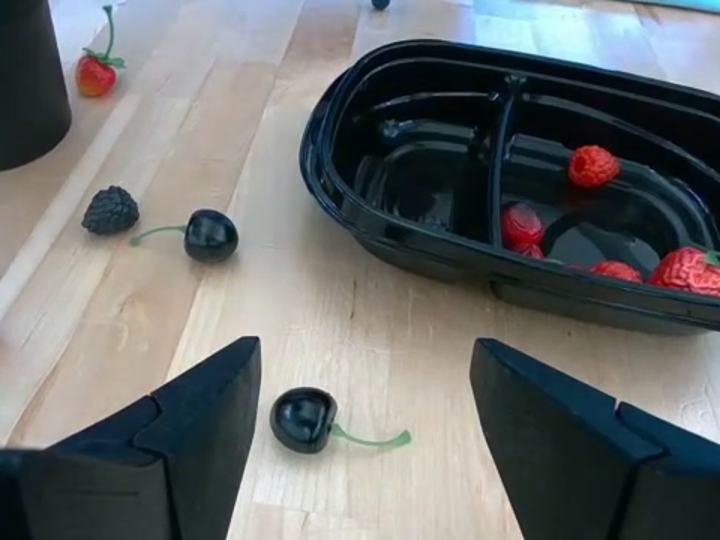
Which piece, right or left, would the green stem at x=402, y=440 land in if the picture were sliced top to bottom at a point between the dark round fruit at x=209, y=231 and the green stem at x=402, y=440?
A: left
B: right
B: right

If the image were flipped horizontally, which would be further left, the blackberry at x=113, y=215 or the green stem at x=402, y=440?
A: the green stem
B: the blackberry
A: the green stem

